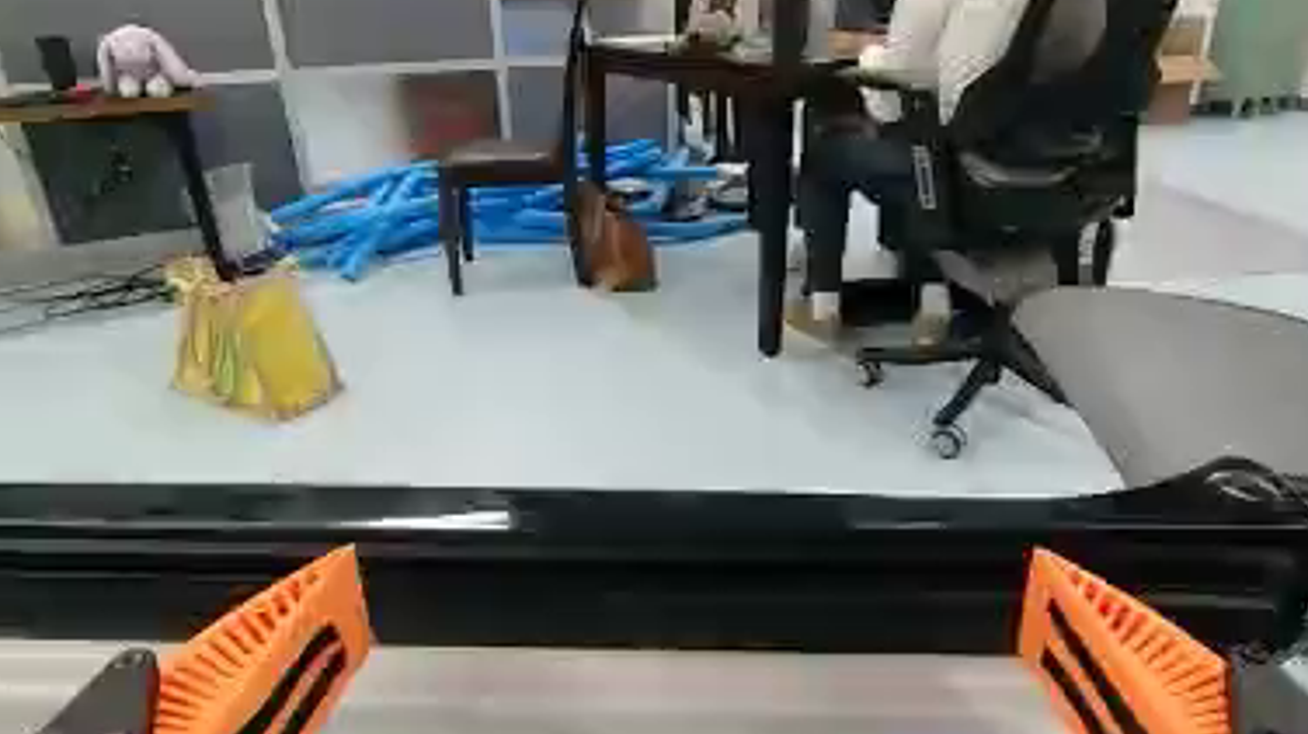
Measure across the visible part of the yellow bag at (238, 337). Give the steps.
Actual size ≈ 33.1 cm
Endpoints: (182, 337), (318, 337)
Size in the image = 318 - 182 = 136 px
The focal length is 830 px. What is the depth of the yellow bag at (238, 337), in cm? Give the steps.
Depth = focal length · actual size / size in the image = 830 · 33.1 / 136 = 202.0 cm
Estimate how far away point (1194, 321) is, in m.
1.041
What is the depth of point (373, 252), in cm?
320.0
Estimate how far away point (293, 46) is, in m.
3.158
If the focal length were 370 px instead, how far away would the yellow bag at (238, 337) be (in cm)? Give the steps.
Depth = focal length · actual size / size in the image = 370 · 33.1 / 136 = 90.1 cm
